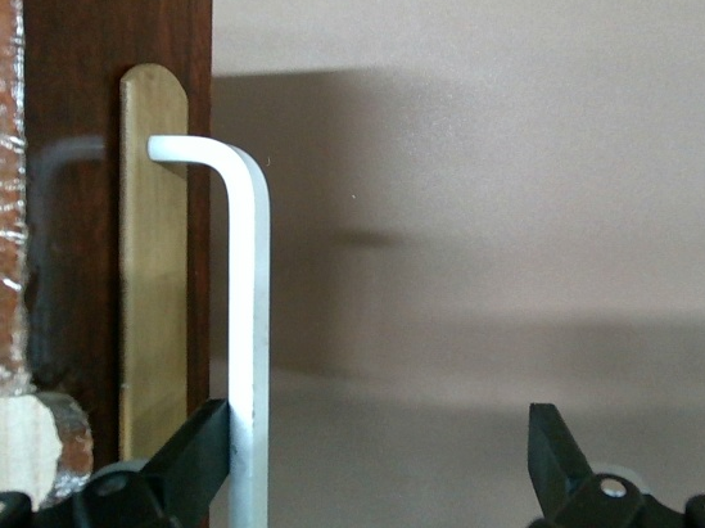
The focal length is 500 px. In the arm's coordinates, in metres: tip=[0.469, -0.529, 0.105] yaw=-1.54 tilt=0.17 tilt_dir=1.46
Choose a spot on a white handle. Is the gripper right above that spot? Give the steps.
White handle: pixel (249, 226)
Spot straight below the gripper: (431, 323)
Gap right in the picture ≈ -0.031 m
Gap up in the picture ≈ 0.064 m
Picture right, in the arm's axes = (cos(yaw), sin(yaw)) = (cos(-1.54), sin(-1.54)) = (0.031, -1.000)
Picture up, in the arm's axes = (-sin(yaw), cos(yaw)) = (1.000, 0.031)
Move = gap right · picture right + gap up · picture up = -0.031 · (0.031, -1.000) + 0.064 · (1.000, 0.031) = (0.063, 0.033) m
Target = tip + move = (0.469, -0.529) + (0.063, 0.033) = (0.532, -0.496) m
Length of the move = √(0.063² + 0.033²) = 0.071 m
Lined up (within 0.02 m)? 0.071 ≥ 0.02, so no
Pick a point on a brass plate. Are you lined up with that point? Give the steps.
Brass plate: pixel (156, 103)
Spot straight below the gripper: (431, 323)
Gap right in the picture ≈ -0.068 m
Gap up in the picture ≈ 0.102 m
Picture right, in the arm's axes = (cos(yaw), sin(yaw)) = (cos(-1.54), sin(-1.54)) = (0.031, -1.000)
Picture up, in the arm's axes = (-sin(yaw), cos(yaw)) = (1.000, 0.031)
Move = gap right · picture right + gap up · picture up = -0.068 · (0.031, -1.000) + 0.102 · (1.000, 0.031) = (0.100, 0.071) m
Target = tip + move = (0.469, -0.529) + (0.100, 0.071) = (0.569, -0.458) m
Length of the move = √(0.100² + 0.071²) = 0.123 m
Lined up (within 0.02 m)? 0.123 ≥ 0.02, so no
